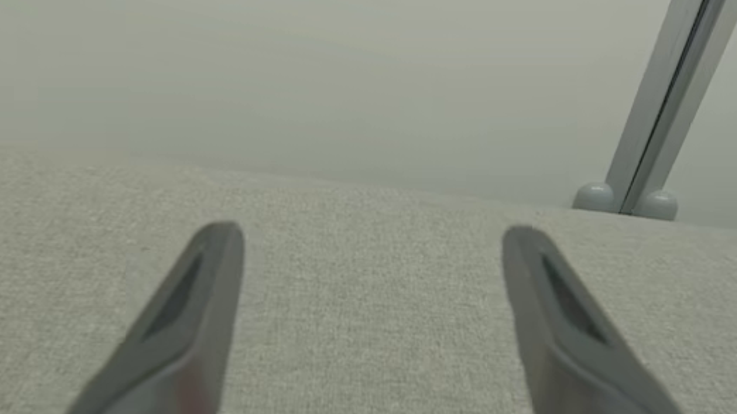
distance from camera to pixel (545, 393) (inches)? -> About 3.2 in from the camera.
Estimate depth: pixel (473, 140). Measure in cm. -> Approximately 69.8 cm.
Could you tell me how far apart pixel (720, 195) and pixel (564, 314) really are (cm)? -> It comes to 73.1 cm.
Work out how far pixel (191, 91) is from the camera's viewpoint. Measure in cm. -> It's 68.0 cm away.
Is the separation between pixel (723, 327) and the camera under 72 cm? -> yes
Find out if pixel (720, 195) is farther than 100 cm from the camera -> no
